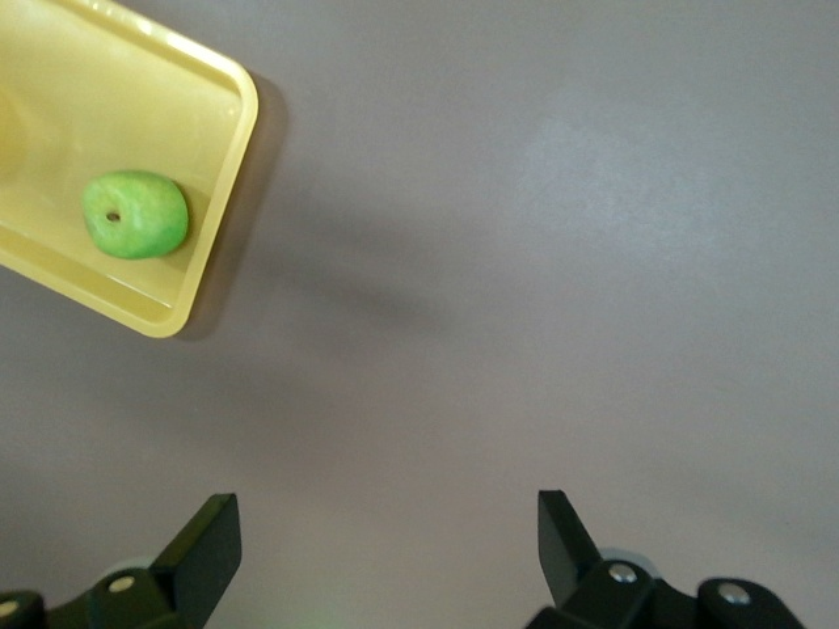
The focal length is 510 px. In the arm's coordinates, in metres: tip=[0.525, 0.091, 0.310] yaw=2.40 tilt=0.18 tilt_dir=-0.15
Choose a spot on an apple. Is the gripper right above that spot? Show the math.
Apple: at (134, 215)
Where the gripper would land: (459, 309)
Offset right in the picture ~ -0.258 m
Offset up in the picture ~ 0.088 m
Picture right, in the arm's axes = (cos(yaw), sin(yaw)) = (cos(2.40), sin(2.40)) = (-0.737, 0.675)
Picture up, in the arm's axes = (-sin(yaw), cos(yaw)) = (-0.675, -0.737)
Move = offset right * picture right + offset up * picture up = -0.258 * (-0.737, 0.675) + 0.088 * (-0.675, -0.737) = (0.131, -0.239) m
Goal = tip + move = (0.525, 0.091) + (0.131, -0.239) = (0.656, -0.148) m
Distance to move = sqrt(0.131**2 + (-0.239)**2) = 0.273 m
Lined up (within 0.02 m)? 0.273 >= 0.02, so no
